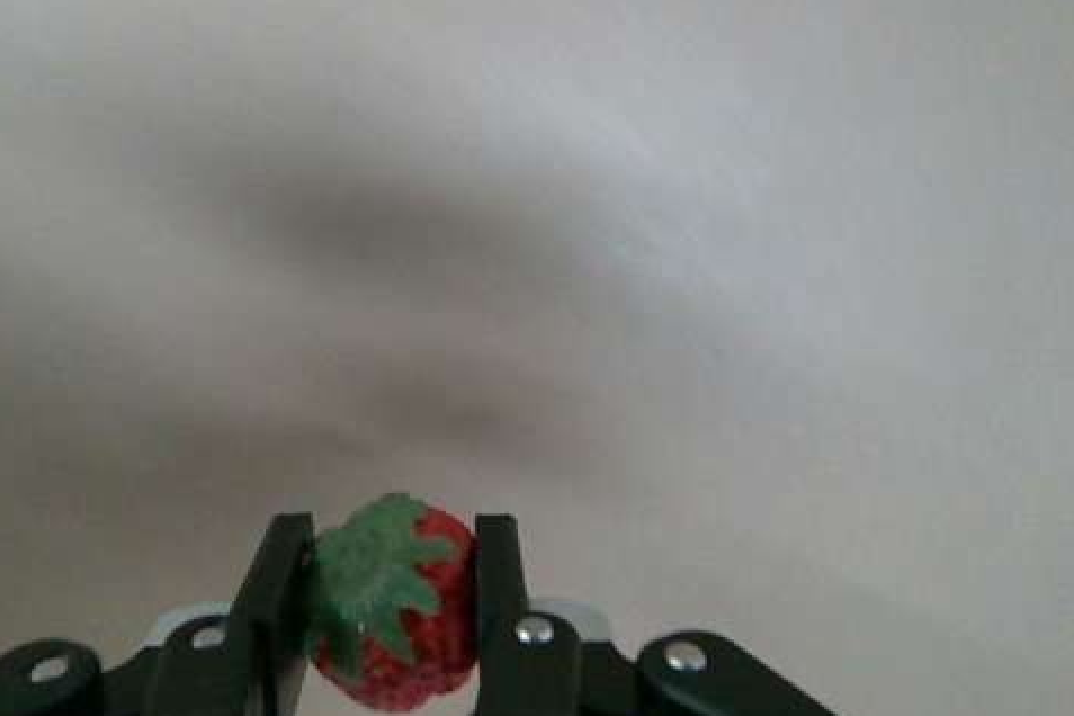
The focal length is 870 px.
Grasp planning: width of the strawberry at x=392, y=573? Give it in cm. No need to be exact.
3 centimetres.

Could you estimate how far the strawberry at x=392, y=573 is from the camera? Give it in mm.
135 millimetres.

